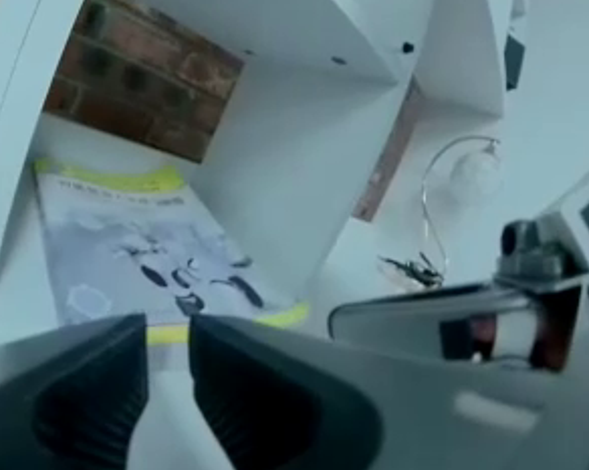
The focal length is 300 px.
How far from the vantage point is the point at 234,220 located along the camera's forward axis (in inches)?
14.35

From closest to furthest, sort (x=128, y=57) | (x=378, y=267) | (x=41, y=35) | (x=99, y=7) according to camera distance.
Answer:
(x=41, y=35) < (x=99, y=7) < (x=128, y=57) < (x=378, y=267)

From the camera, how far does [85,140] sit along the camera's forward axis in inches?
10.99

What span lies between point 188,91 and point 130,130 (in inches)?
4.55

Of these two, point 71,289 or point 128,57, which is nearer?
point 71,289

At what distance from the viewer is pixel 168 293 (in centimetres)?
18.7

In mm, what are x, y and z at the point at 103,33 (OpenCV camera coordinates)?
(-231, -264, 284)

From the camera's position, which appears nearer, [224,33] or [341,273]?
[224,33]

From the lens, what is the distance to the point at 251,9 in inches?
8.20

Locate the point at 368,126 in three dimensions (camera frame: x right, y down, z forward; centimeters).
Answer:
(7.2, -9.7, 28.6)

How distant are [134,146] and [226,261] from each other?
0.196m

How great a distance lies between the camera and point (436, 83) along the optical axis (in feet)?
2.662

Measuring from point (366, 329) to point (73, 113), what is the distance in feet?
1.337

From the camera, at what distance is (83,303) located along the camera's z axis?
13.3cm

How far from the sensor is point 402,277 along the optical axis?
2.617 ft

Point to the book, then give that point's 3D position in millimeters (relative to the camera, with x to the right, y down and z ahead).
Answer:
(146, 253), at (-107, 17, 211)

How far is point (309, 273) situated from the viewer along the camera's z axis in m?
0.308

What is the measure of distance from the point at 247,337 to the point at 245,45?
12.87 inches
